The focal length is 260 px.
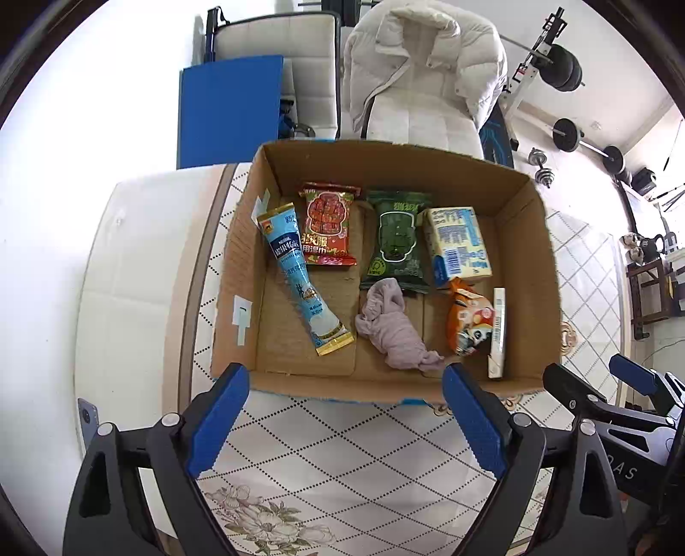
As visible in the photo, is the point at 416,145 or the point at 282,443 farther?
the point at 282,443

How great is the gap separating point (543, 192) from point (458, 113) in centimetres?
87.6

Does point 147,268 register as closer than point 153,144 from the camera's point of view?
Yes

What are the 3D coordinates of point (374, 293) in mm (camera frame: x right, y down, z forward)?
(32, 4, 283)

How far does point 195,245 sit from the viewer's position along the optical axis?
0.33 metres

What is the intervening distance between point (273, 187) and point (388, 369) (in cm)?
26.0

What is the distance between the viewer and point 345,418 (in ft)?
0.94

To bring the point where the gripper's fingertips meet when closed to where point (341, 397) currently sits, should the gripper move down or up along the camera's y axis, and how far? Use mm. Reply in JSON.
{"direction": "down", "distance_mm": 46}

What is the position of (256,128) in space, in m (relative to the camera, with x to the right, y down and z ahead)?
(-0.236, -0.425, 0.568)

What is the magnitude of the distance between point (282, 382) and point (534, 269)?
0.985 ft

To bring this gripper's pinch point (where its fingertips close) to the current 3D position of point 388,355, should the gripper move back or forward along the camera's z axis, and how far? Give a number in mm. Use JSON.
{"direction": "forward", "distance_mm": 136}

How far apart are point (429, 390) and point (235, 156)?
693 mm

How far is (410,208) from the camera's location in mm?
283

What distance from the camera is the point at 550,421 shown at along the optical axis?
0.28 m

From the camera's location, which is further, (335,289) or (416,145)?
(335,289)

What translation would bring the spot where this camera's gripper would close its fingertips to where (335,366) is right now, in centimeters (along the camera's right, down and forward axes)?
(-1.1, 5.3, 15.9)

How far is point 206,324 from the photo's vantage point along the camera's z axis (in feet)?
1.01

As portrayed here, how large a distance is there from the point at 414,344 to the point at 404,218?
139mm

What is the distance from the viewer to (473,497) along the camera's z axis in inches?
9.98

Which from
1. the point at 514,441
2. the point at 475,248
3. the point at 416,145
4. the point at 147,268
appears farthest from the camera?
the point at 147,268

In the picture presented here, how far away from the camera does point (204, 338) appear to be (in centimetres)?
30.5

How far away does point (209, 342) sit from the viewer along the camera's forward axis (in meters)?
0.30

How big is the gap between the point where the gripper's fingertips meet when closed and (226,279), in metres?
0.14

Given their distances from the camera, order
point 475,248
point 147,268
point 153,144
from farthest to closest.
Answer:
point 153,144, point 147,268, point 475,248

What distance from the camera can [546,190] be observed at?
3.857ft

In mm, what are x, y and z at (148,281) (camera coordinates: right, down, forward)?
(-305, -13, 320)

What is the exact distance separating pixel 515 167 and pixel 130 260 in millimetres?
1780
